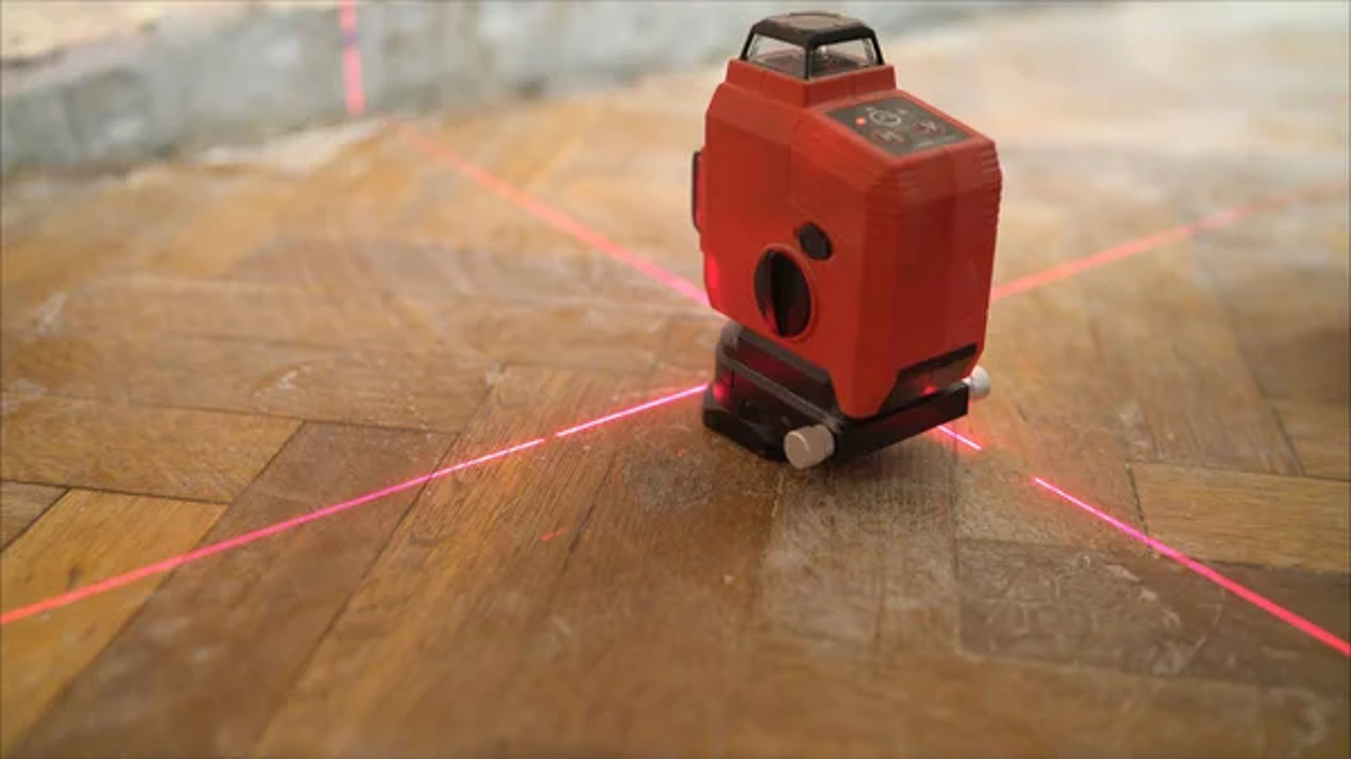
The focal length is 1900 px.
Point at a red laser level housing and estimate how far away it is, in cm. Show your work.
Pixel: (847, 212)
Opposite edges: (762, 23), (924, 393)
Span in the image = sqrt((924 - 762)**2 + (393 - 23)**2) = 404 px
Physical span ~ 11.5 cm
Depth = focal length * physical span / span in the image = 1900 * 11.5 / 404 = 54.1 cm
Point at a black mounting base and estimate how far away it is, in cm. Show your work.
Pixel: (804, 402)
Opposite edges: (710, 386), (964, 415)
Span in the image = sqrt((964 - 710)**2 + (415 - 386)**2) = 256 px
Physical span ~ 7.8 cm
Depth = focal length * physical span / span in the image = 1900 * 7.8 / 256 = 57.9 cm
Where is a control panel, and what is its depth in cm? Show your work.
Pixel: (899, 127)
Opposite edges: (831, 113), (967, 136)
Span in the image = sqrt((967 - 831)**2 + (136 - 113)**2) = 138 px
Physical span ~ 3.8 cm
Depth = focal length * physical span / span in the image = 1900 * 3.8 / 138 = 52.3 cm
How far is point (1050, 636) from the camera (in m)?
0.522
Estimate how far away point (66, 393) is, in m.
0.626
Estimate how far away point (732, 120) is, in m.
0.552
